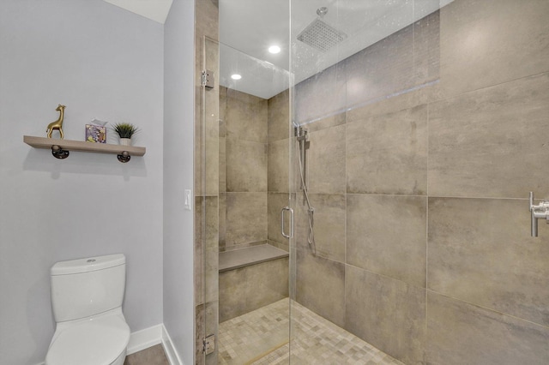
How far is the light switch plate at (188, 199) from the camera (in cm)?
148.4
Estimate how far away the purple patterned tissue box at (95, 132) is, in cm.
169.7
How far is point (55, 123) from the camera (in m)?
1.575
